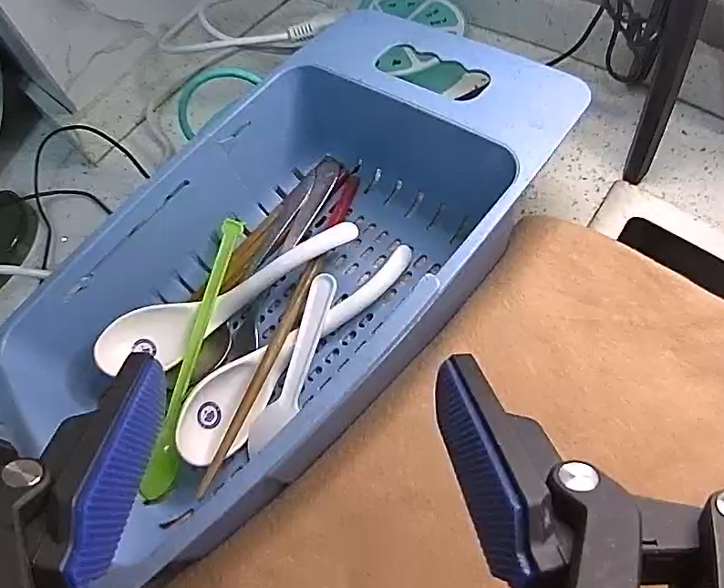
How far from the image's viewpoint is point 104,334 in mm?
306

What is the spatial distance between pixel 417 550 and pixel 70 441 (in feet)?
0.58

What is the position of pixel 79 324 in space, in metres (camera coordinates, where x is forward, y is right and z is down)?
(0.315, -0.171, 0.023)

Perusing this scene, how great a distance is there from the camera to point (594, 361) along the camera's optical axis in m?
0.25

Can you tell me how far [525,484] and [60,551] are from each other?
0.223ft

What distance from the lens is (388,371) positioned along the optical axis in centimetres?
25.7

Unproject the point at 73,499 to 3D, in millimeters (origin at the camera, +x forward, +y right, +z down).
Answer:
(72, -41, 32)

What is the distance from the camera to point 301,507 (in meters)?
0.24

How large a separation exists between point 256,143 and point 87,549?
30.9 cm

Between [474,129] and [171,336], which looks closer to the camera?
[474,129]

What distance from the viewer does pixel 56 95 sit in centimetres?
44.0

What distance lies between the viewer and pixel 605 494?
0.08 m

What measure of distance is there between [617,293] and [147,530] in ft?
0.88

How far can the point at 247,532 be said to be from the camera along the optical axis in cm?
24.3

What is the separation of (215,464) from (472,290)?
15.7 centimetres

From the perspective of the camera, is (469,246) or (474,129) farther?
(474,129)

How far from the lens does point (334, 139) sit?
1.206 feet

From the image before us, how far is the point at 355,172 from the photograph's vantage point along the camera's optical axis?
0.38m

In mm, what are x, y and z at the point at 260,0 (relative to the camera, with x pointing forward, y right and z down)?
(510, -99, -297)

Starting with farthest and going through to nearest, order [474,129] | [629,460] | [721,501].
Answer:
[474,129] → [629,460] → [721,501]

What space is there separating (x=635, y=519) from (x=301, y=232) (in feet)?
0.97

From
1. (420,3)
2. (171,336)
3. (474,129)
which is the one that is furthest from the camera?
(420,3)
